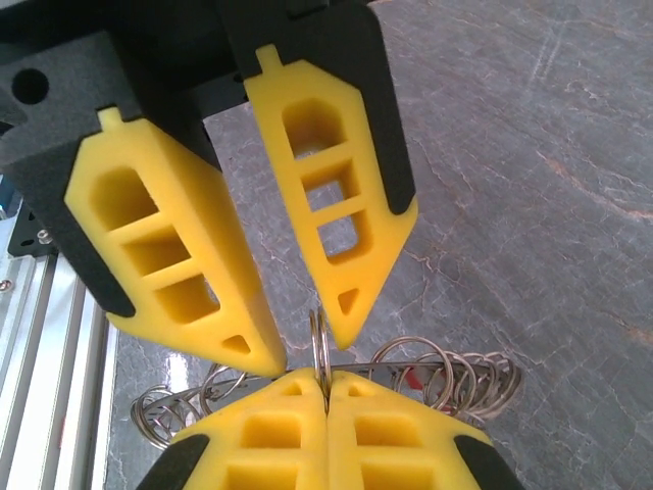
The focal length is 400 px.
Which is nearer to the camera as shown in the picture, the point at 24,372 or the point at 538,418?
the point at 538,418

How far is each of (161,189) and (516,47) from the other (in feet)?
1.76

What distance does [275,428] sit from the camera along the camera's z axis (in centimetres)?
7.2

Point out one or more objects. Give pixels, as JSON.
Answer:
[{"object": "keyring", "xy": [319, 329]}]

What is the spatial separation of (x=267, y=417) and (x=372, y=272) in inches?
1.42

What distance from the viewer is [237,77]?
0.362 feet

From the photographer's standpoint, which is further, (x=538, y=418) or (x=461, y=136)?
(x=461, y=136)

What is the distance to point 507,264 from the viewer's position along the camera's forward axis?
306mm

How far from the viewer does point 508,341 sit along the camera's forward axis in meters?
0.27

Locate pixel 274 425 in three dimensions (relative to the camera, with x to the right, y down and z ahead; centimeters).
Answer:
(-1.0, 3.3, 7.2)

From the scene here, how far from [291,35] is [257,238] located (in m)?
0.28

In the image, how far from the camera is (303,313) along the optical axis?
0.29 m

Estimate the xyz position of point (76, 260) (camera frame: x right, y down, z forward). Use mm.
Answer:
(-49, 4, 76)

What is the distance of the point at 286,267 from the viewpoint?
321mm

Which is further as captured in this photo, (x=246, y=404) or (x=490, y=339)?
(x=490, y=339)

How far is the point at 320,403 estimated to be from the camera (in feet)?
0.24

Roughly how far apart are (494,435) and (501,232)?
157 mm

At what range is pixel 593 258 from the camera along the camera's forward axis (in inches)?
11.96
